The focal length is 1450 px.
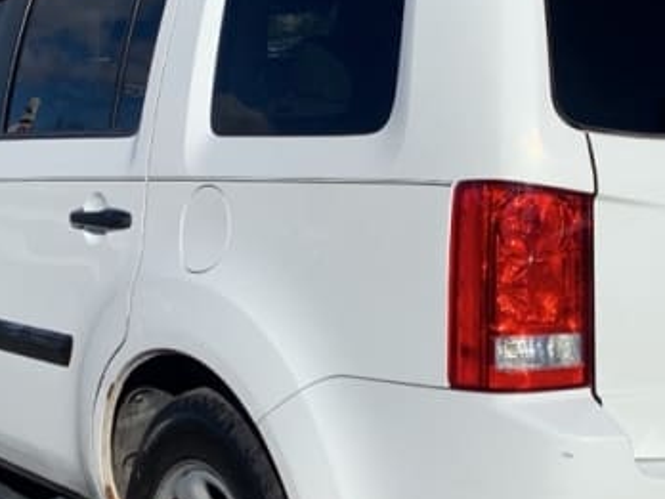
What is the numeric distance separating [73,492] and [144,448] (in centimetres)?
62

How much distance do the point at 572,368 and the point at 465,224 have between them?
32 centimetres

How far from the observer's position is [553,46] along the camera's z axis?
2650 millimetres

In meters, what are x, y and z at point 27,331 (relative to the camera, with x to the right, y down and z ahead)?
(-0.82, 0.22, 4.01)

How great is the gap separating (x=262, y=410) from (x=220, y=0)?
3.36 ft

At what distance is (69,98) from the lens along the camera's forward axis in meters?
4.03

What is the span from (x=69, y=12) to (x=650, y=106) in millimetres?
2002

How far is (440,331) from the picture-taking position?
8.65 ft

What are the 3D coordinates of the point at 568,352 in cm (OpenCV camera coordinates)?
(43, 19, 259)

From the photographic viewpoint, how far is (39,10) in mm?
4319

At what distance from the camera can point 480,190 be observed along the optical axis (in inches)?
102

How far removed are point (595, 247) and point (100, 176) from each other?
1.51 metres

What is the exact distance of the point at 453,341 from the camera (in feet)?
8.61

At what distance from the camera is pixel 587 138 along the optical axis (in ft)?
8.54

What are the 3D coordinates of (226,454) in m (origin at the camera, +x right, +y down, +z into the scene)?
(-0.23, 0.44, 3.12)

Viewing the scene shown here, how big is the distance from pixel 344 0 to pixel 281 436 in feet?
3.01

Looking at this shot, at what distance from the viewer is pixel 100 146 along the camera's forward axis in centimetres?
373

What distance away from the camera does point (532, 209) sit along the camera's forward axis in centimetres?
258
